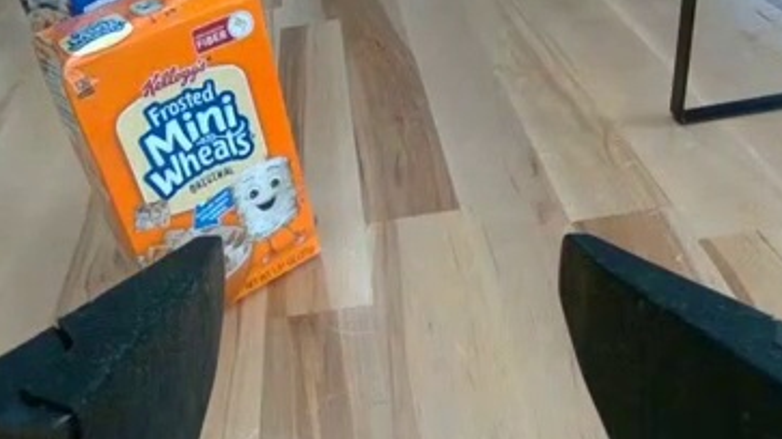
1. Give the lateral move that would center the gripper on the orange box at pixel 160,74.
7.0 cm left or so.
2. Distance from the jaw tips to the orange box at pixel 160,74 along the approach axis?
The orange box at pixel 160,74: 13.3 cm.
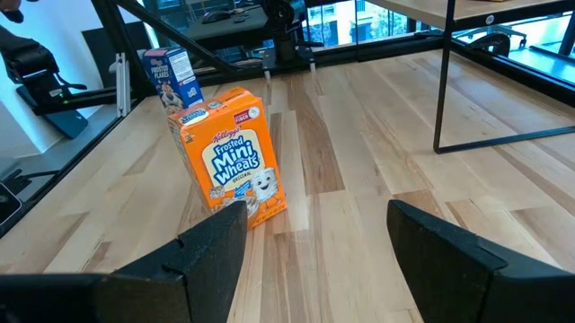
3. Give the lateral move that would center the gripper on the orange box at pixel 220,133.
7.0 cm left or so.
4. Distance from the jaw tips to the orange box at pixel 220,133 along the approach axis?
The orange box at pixel 220,133: 13.3 cm.
